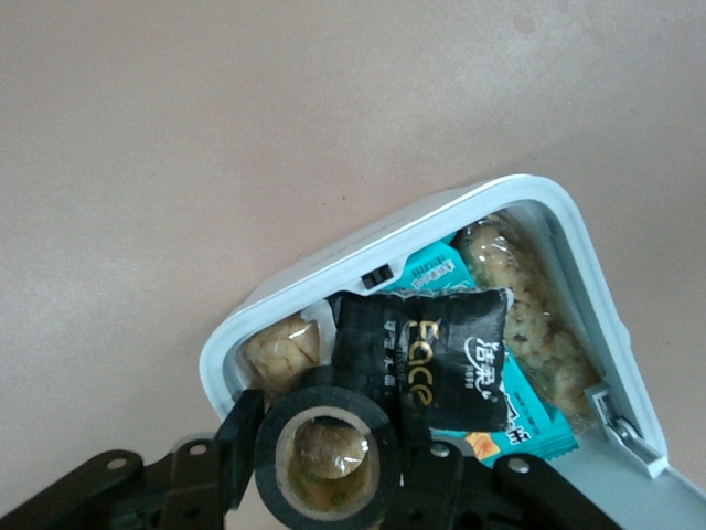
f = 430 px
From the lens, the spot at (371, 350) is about 150 millimeters away.
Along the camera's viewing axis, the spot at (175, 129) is 251 millimeters out.
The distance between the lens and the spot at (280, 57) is 249 millimeters.
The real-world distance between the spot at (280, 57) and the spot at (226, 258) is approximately 124 millimeters.
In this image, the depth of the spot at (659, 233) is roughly 284 millimeters.
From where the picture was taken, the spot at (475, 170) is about 268 millimeters away.
